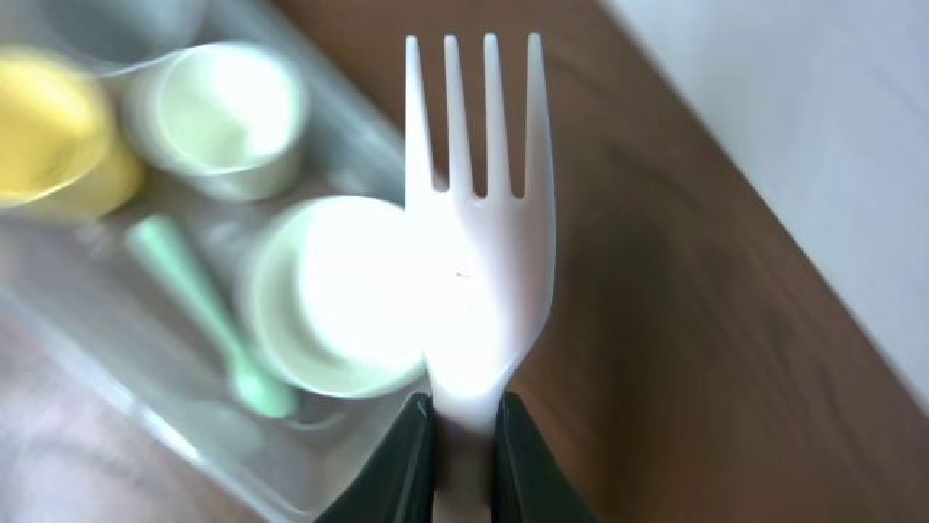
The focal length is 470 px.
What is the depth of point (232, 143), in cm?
25.9
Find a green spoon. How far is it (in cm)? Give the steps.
Pixel: (156, 241)
Edge pixels: (141, 221), (283, 416)
Size in the image = √((283 − 141)² + (416 − 221)²) = 241 px
True size ≈ 16.1 cm
Depth = focal length × true size / size in the image = 470 × 16.1 / 241 = 31.4 cm
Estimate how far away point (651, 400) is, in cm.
40.0
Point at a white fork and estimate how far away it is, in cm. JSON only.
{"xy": [482, 237], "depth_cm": 8.5}
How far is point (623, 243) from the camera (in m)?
0.411
